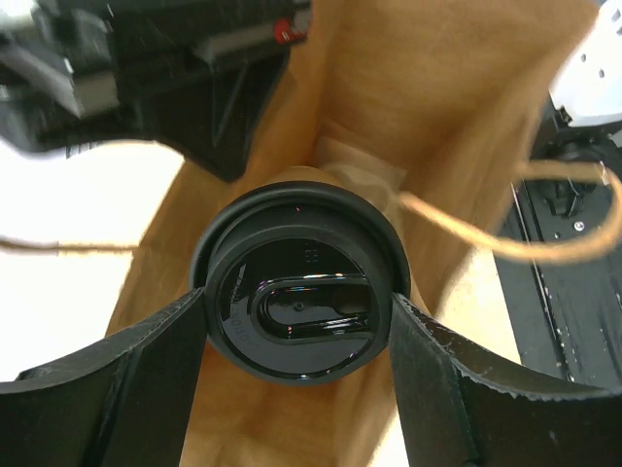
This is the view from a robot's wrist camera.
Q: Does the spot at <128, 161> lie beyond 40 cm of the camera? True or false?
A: True.
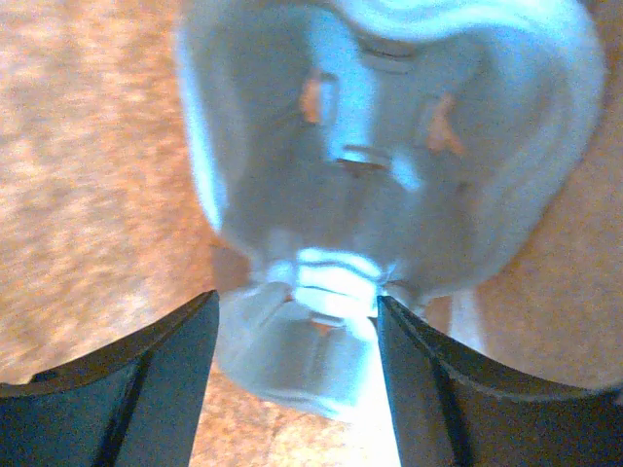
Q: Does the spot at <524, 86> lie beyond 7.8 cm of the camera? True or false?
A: True.
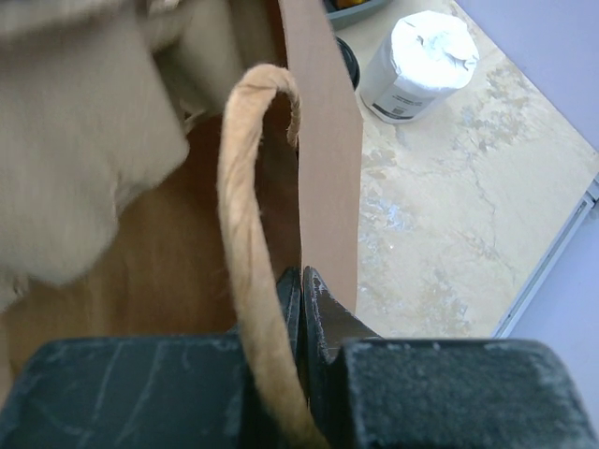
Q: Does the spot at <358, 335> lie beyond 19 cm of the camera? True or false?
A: False.
